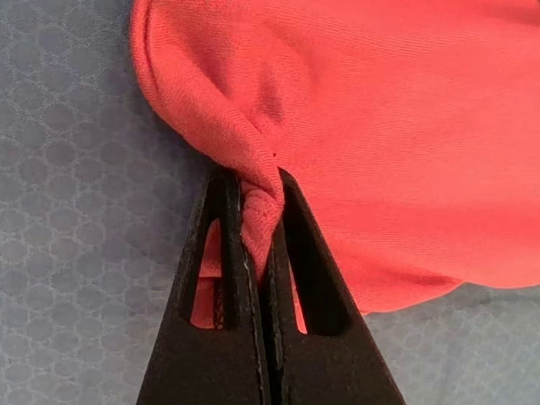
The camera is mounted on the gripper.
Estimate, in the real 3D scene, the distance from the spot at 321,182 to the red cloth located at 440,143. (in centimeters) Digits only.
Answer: 4.1
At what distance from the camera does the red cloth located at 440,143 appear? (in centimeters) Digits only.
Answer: 16.1
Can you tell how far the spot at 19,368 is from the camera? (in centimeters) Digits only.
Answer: 13.7
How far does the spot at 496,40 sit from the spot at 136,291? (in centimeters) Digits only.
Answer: 13.0
